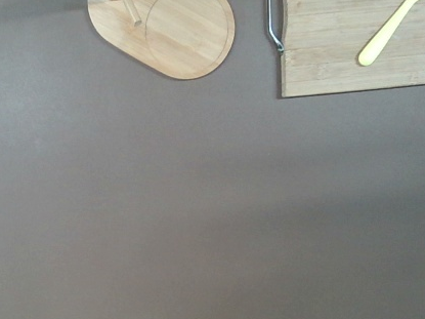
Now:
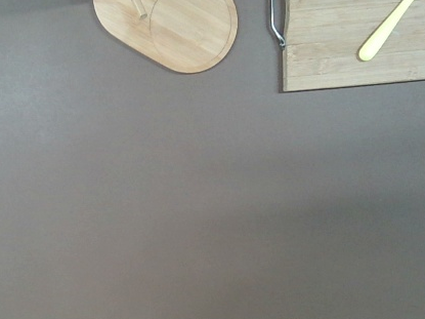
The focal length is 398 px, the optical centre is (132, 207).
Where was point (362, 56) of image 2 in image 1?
[361, 61]
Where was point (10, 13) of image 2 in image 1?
[4, 20]
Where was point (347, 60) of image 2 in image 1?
[347, 64]
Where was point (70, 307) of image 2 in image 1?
[67, 317]
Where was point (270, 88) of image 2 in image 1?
[269, 94]
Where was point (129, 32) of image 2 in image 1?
[124, 38]
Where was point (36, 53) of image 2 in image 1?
[30, 60]
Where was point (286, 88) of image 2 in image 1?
[284, 94]
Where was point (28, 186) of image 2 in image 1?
[23, 194]
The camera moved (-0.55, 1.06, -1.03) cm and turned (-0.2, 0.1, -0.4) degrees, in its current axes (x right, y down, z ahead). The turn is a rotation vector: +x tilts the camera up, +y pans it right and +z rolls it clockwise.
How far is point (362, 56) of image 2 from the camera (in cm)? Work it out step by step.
Match in image 1: (361, 61)
Lens distortion: small
Without the rotation = (361, 61) rotated by (0.2, -0.1, 0.4) degrees = (361, 61)
Disparity in y = 61 − 56 = 5 px, too small to triangulate
Depth ≈ 57.3 cm
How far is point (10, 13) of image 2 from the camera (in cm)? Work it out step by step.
Match in image 1: (4, 20)
Lens distortion: small
Without the rotation = (4, 20) rotated by (0.2, -0.1, 0.4) degrees = (4, 17)
Disparity in x = 4 − 10 = -6 px, too small to triangulate
Depth ≈ 58.8 cm
